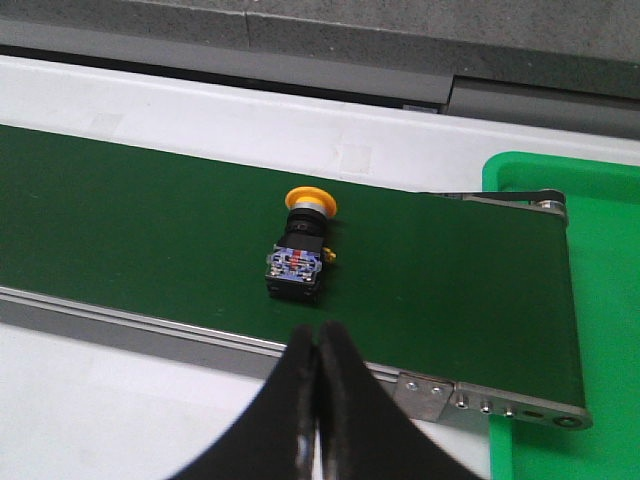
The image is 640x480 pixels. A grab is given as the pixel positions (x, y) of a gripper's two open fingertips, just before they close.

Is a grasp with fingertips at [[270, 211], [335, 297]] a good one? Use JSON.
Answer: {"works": true}

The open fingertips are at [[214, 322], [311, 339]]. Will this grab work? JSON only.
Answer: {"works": false, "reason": "misses"}

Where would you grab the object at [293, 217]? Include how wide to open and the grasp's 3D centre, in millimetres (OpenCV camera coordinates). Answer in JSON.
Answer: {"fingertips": [[266, 243], [339, 254]], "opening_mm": 53, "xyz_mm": [-10, 15, 351]}

